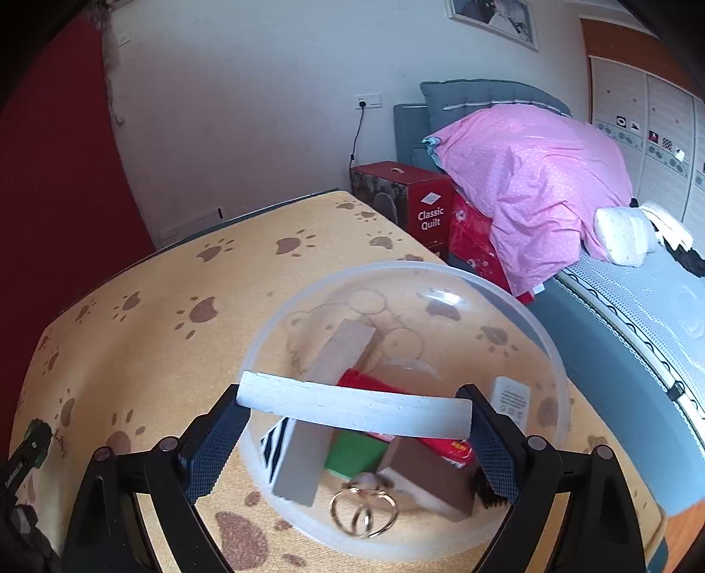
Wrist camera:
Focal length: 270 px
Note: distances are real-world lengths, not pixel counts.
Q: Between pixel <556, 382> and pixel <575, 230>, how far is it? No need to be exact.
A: Straight-line distance, pixel <575, 230> to pixel <556, 382>: 91 centimeters.
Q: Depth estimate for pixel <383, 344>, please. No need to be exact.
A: The depth of pixel <383, 344> is 22 centimeters.
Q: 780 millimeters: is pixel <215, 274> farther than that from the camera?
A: no
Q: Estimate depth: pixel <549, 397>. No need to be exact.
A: Pixel <549, 397> sits 16 centimeters from the camera.
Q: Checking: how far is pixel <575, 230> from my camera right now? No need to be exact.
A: Measured from the camera, pixel <575, 230> is 69 centimeters away.
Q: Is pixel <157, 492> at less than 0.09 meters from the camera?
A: yes
